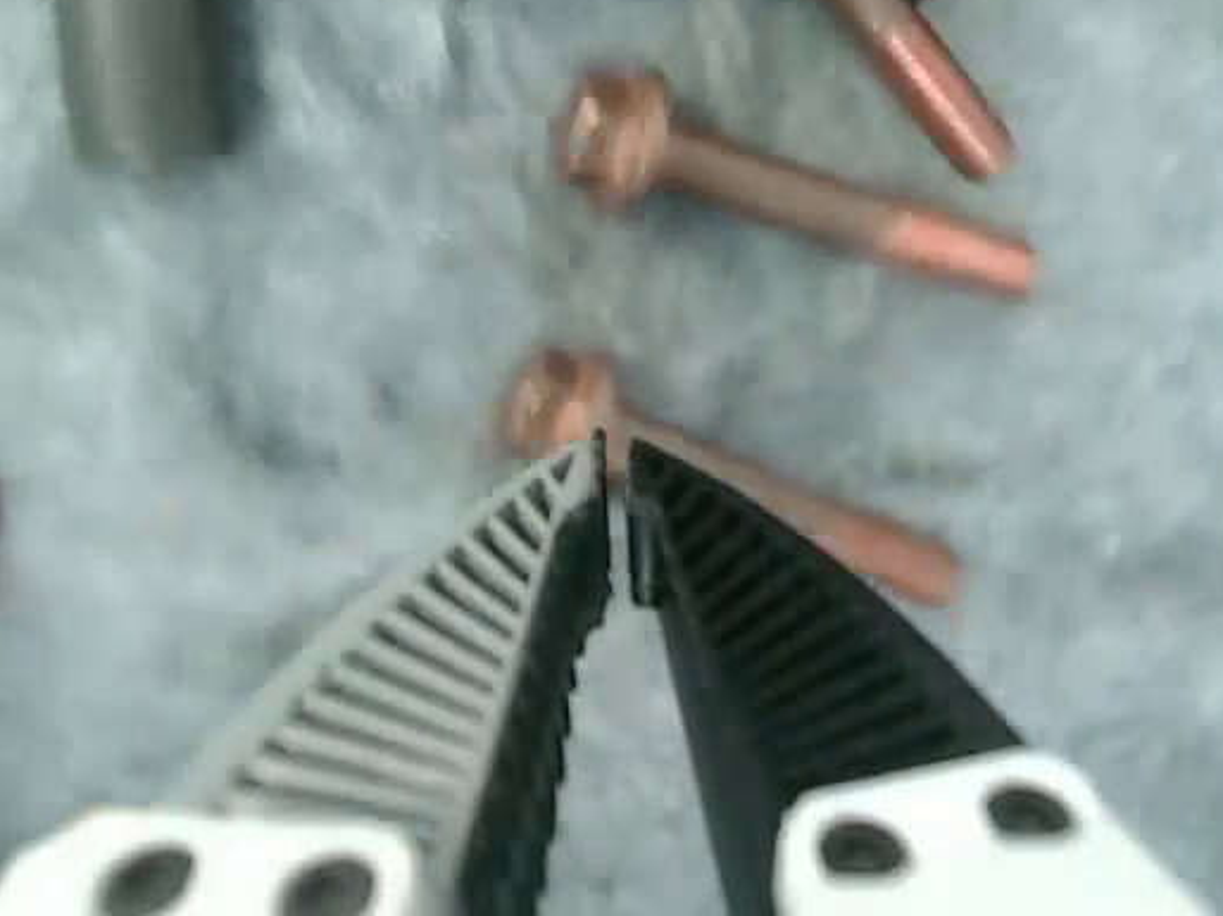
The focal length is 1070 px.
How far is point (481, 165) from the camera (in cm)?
14.2
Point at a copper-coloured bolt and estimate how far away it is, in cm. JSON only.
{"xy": [622, 143], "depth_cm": 13.9}
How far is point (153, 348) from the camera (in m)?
0.13
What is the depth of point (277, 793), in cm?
7.8
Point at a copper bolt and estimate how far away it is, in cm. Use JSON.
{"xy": [565, 398], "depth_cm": 14.3}
